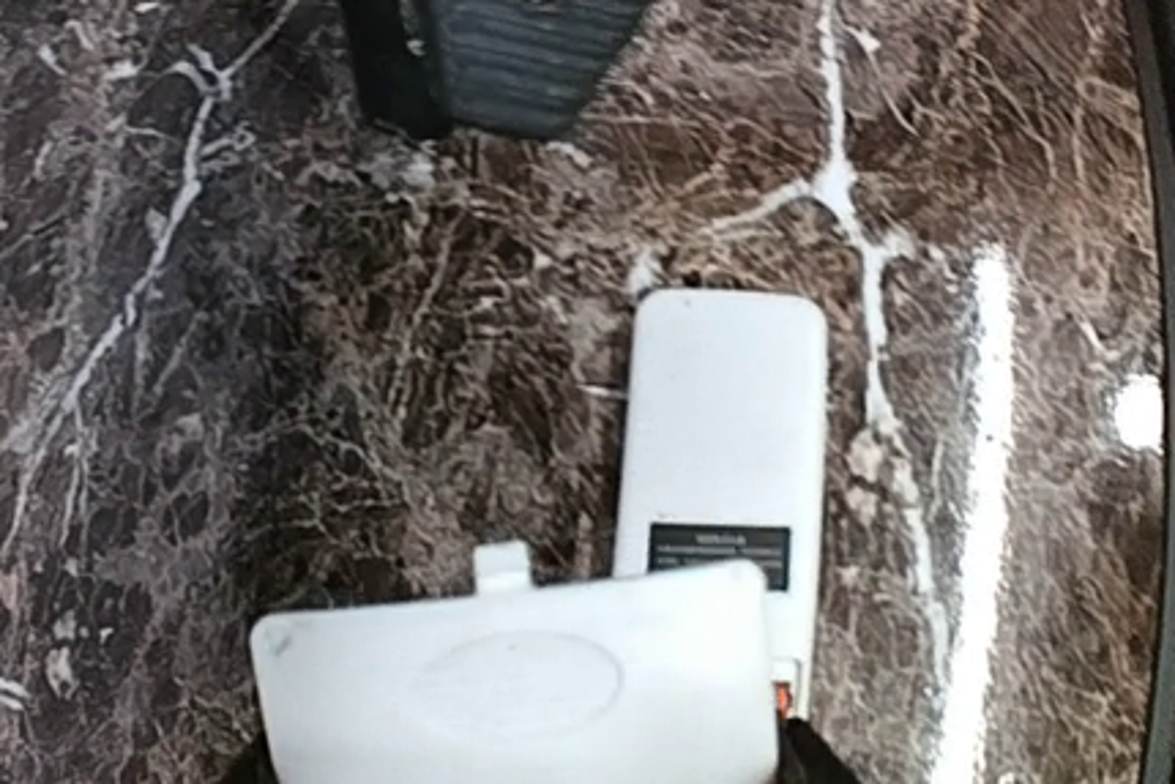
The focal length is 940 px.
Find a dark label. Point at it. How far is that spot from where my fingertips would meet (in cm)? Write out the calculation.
Where the fingertips would meet: at (538, 770), depth ≈ 9.2 cm
Dark label: at (676, 544), depth ≈ 23.2 cm
Forward = object depth - fingertip depth = 23.2 - 9.2 = 14.0 cm
Right of the fingertips ≈ 3.9 cm
Down from the fingertips ≈ 1.6 cm
Straight-line distance = √(forward² + right² + down²) = √(14.0² + 3.9² + 1.6²) = 14.6 cm
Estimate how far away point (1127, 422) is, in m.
0.24
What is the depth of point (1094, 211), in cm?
26.2
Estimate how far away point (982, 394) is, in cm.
24.9
